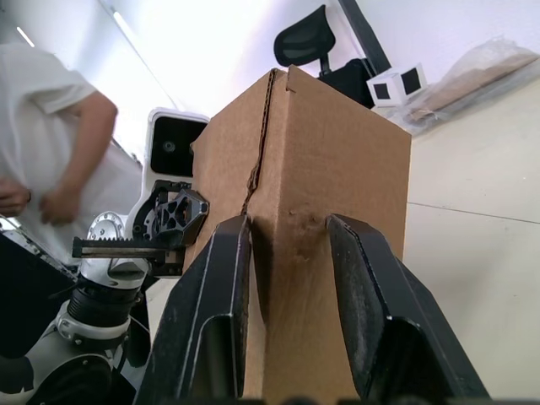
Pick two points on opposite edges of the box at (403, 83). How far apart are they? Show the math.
True size ≈ 11.2 cm
Opposite edges: (371, 94), (424, 77)
Apparent size = sqrt((424 - 371)^2 + (94 - 77)^2) = 56 px
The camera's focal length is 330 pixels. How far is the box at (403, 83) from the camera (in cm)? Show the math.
Depth = focal length * true size / apparent size = 330 * 11.2 / 56 = 66.0 cm
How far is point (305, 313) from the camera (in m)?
0.097
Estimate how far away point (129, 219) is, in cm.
23.7
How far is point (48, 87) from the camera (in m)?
0.902
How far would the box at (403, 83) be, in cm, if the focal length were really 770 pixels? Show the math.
Depth = focal length * true size / apparent size = 770 * 11.2 / 56 = 154.0 cm
